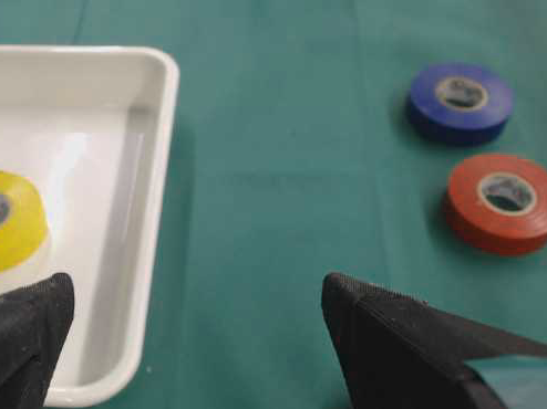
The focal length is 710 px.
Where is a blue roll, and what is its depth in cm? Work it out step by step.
Position in the image: (460, 104)
Opposite edges: (409, 96), (510, 113)
Span in the image = √((510 − 409)² + (113 − 96)²) = 102 px
True span ≈ 7.3 cm
Depth = focal length × true span / span in the image = 710 × 7.3 / 102 = 50.8 cm
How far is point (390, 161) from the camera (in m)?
0.512
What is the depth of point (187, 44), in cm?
60.5
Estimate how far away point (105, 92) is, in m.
0.552
